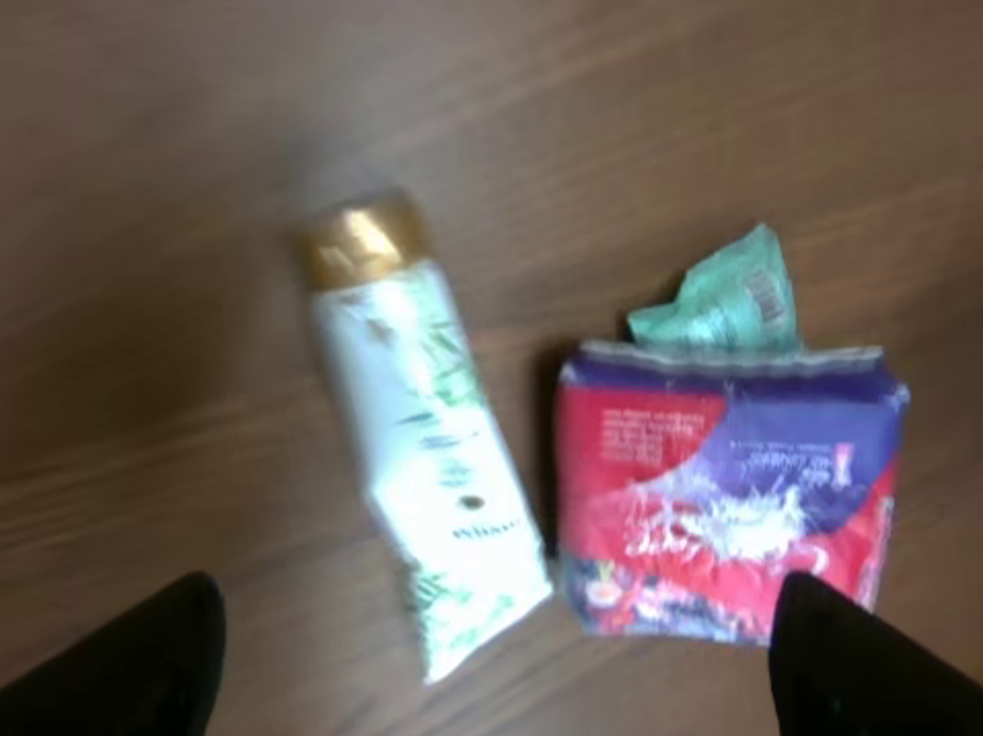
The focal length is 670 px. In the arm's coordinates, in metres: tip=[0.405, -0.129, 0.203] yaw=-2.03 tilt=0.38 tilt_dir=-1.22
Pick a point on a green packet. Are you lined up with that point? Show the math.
Green packet: at (726, 315)
Spot straight below the gripper: (370, 382)
Offset right in the image ≈ 0.163 m
Offset up in the image ≈ 0.020 m
Image right, in the arm's axes = (cos(yaw), sin(yaw)) = (cos(-2.03), sin(-2.03)) = (-0.443, -0.896)
Image up, in the arm's axes = (-sin(yaw), cos(yaw)) = (0.896, -0.443)
Move = offset right * image right + offset up * image up = 0.163 * (-0.443, -0.896) + 0.020 * (0.896, -0.443) = (-0.054, -0.155) m
New position = tip + move = (0.405, -0.129) + (-0.054, -0.155) = (0.351, -0.284) m
Distance to move = sqrt((-0.054)^2 + (-0.155)^2) = 0.164 m
Lined up (within 0.02 m)? 0.164 >= 0.02, so no
